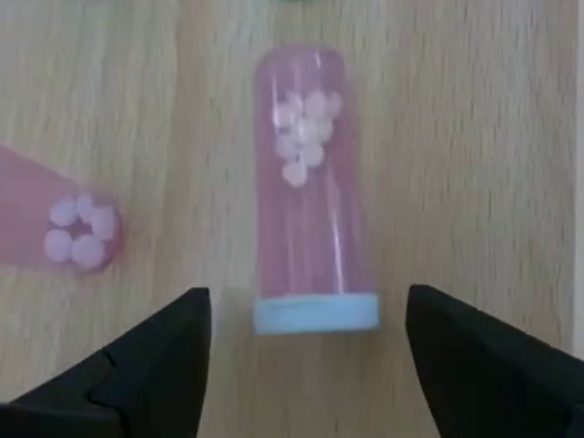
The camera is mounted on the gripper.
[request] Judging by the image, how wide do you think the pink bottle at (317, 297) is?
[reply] 25 millimetres
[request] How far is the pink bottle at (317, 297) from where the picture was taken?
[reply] 108 millimetres
